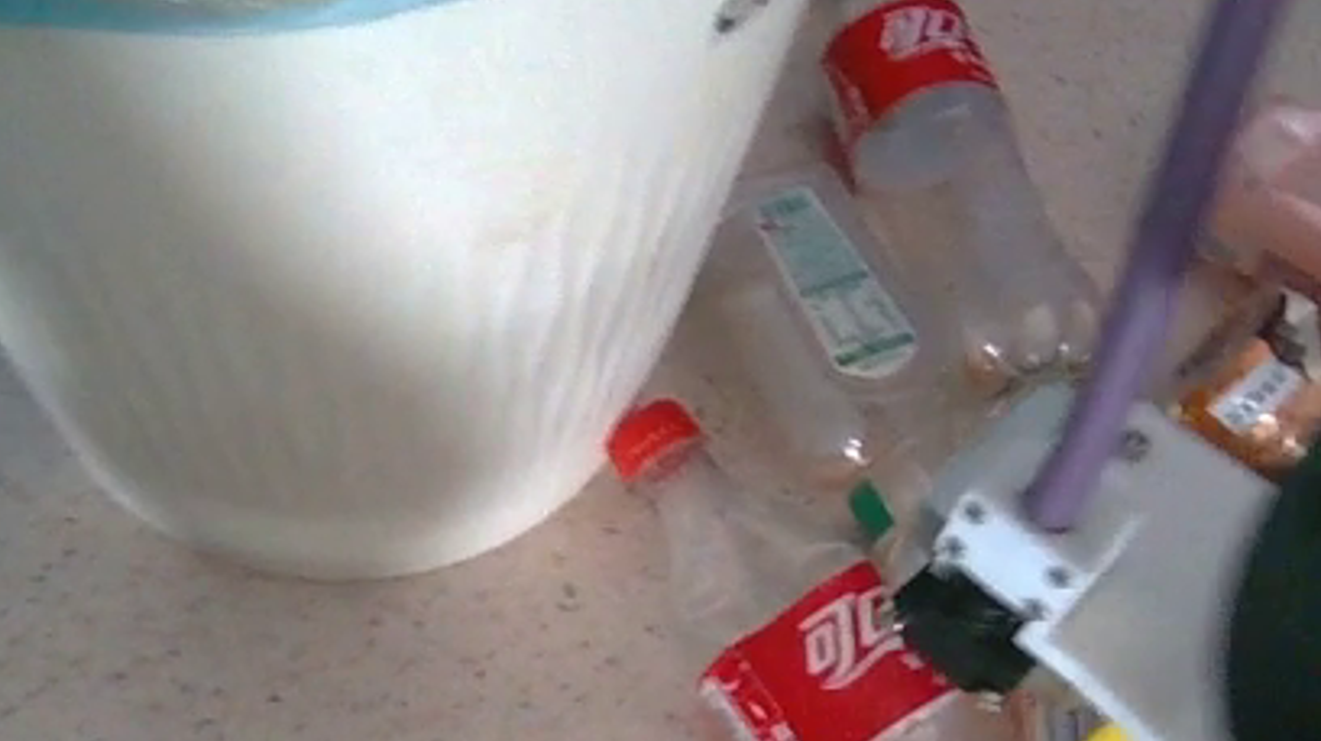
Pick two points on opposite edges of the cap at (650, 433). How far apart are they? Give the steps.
True size ≈ 2.9 cm
Edge pixels: (609, 457), (687, 412)
Size in the image = √((687 - 609)² + (457 - 412)²) = 90 px
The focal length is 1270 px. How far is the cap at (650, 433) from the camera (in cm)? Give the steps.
Depth = focal length · true size / size in the image = 1270 · 2.9 / 90 = 40.9 cm
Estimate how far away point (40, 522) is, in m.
0.41
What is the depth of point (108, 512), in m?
0.41
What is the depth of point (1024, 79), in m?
0.55
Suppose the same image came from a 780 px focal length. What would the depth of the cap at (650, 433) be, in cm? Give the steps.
Depth = focal length · true size / size in the image = 780 · 2.9 / 90 = 25.1 cm
